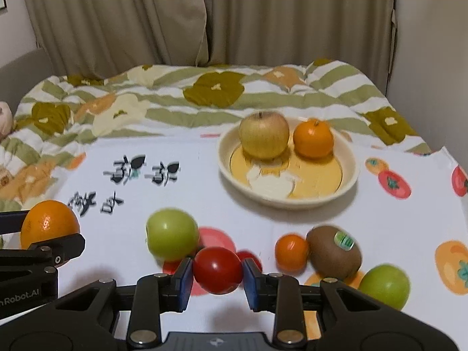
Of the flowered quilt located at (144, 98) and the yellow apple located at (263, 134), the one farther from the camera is the flowered quilt.
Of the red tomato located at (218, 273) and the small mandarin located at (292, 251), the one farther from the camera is the small mandarin.
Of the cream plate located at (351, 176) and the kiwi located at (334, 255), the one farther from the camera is the cream plate.
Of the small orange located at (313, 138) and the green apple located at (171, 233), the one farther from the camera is the small orange.
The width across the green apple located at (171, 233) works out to 2.0 inches.
